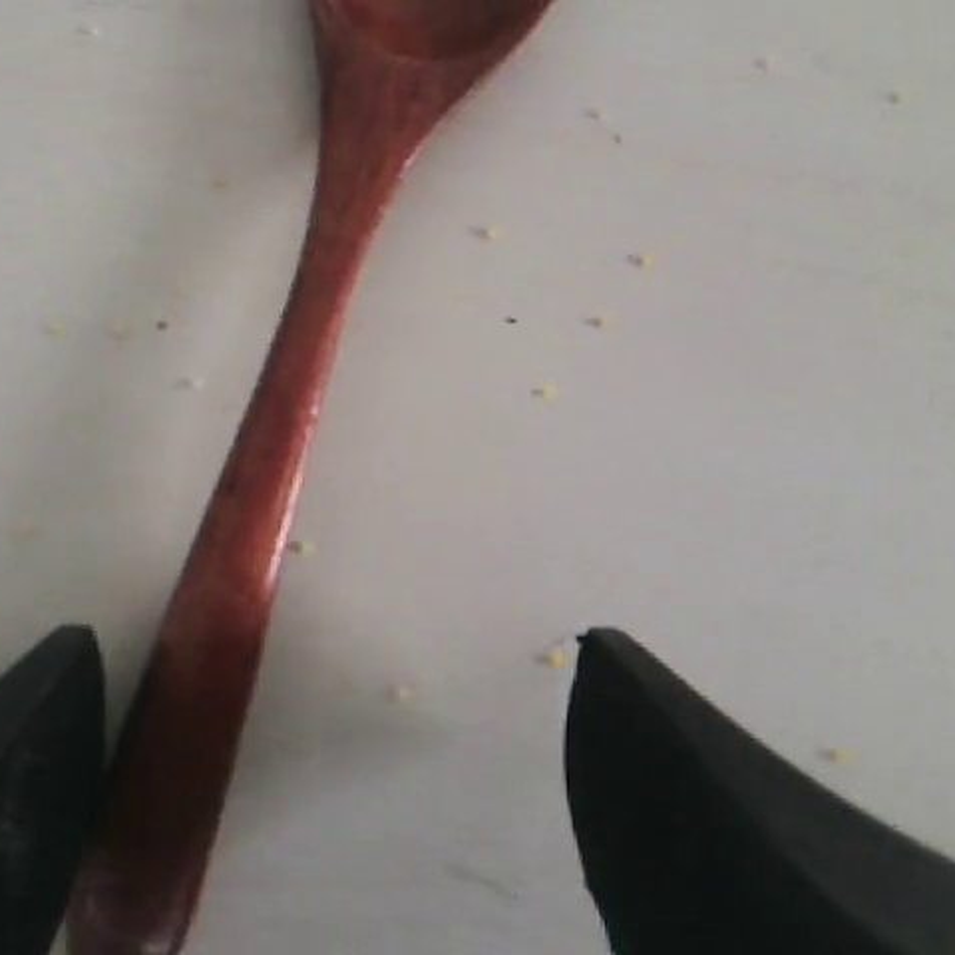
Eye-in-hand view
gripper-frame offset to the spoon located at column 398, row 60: 0.009 m to the right, 0.073 m up, 0.059 m forward
